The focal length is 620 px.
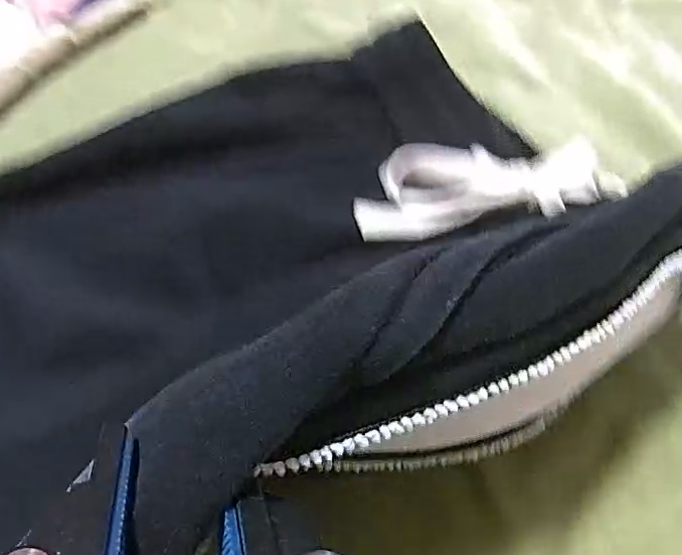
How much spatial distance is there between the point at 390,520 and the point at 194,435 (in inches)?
5.49

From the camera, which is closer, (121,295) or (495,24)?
(121,295)

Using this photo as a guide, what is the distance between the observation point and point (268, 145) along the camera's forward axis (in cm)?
35.2

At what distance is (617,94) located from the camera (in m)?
0.38

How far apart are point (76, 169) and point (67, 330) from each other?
0.429 ft

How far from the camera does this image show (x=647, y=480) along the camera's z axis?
21.5 centimetres

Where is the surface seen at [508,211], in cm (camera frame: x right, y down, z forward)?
(7.9, -3.0, 28.2)

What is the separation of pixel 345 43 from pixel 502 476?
0.37 m

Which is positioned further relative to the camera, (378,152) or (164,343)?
(378,152)

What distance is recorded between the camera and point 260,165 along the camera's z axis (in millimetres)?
340

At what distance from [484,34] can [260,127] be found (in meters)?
0.22

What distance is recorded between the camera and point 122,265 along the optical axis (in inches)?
12.24

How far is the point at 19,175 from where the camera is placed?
0.37 meters

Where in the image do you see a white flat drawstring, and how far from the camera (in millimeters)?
(465, 191), 286 millimeters

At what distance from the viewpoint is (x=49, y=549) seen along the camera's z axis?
0.07m

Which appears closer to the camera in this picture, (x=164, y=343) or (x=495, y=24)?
(x=164, y=343)

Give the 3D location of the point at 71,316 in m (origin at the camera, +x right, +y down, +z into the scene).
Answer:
(-0.135, 0.020, 0.292)

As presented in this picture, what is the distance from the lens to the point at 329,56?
37.4 centimetres
